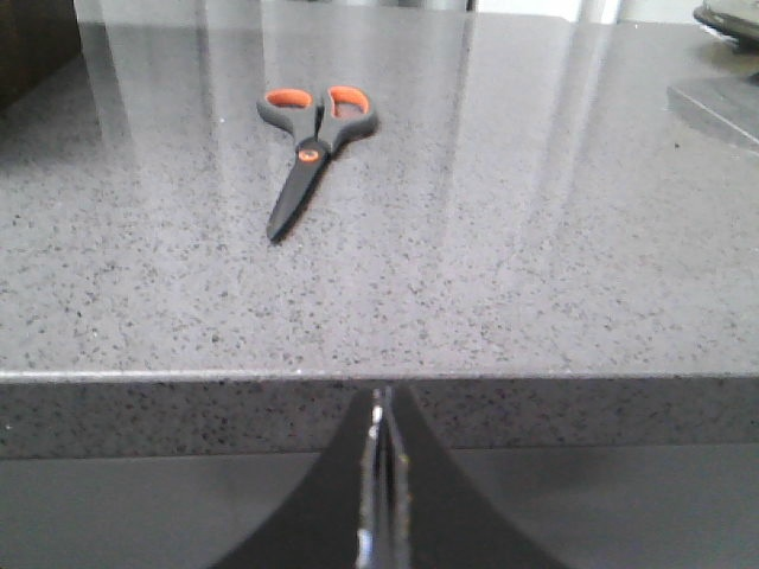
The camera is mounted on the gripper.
Query: Am I supposed to move up or down in my camera frame to point at the scissors located at (320,129)? Format: JSON
Result: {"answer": "up"}
Query: How far sideways must you move the gripper to be aligned with the scissors located at (320,129) (millimeters)? Format: JSON Use signs: + is right.
Result: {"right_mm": -35}
Query: Distance of the scissors located at (320,129) from the lens (millimeters)? Format: JSON
Result: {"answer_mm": 351}
